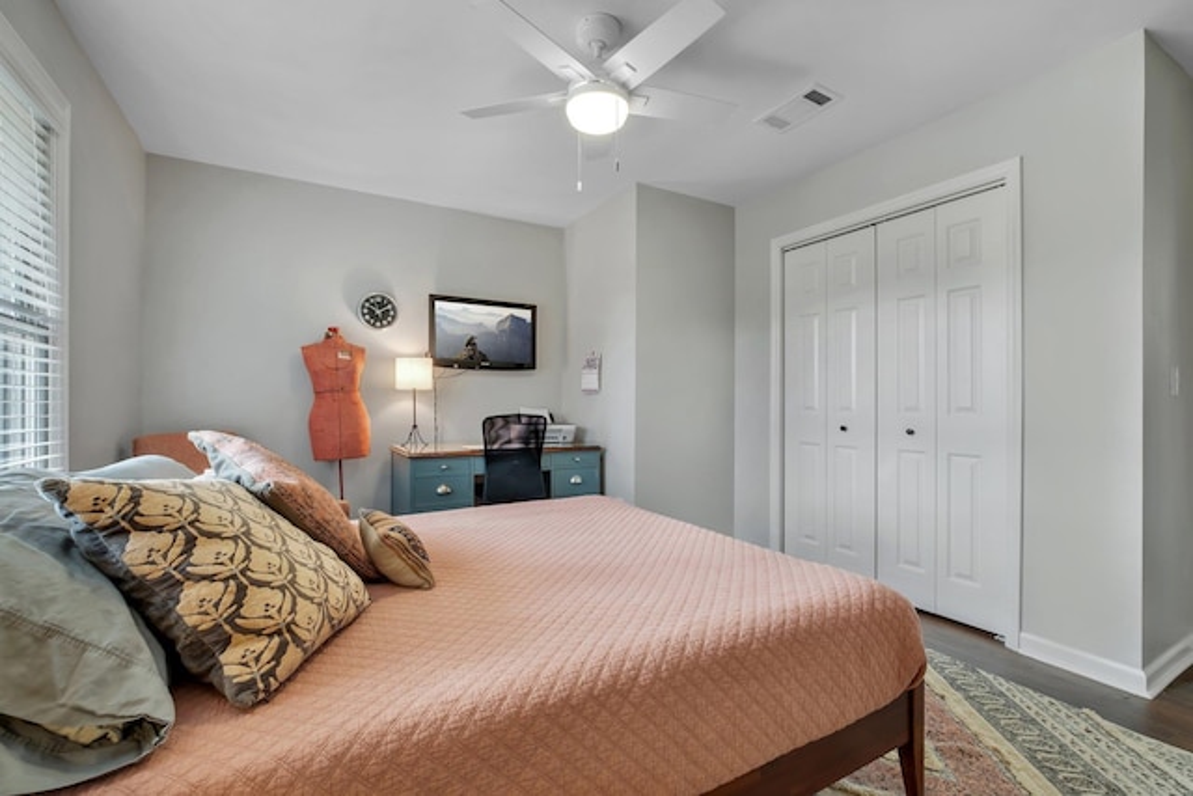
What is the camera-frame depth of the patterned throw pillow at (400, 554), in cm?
145.6
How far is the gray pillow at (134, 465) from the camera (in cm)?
145.1
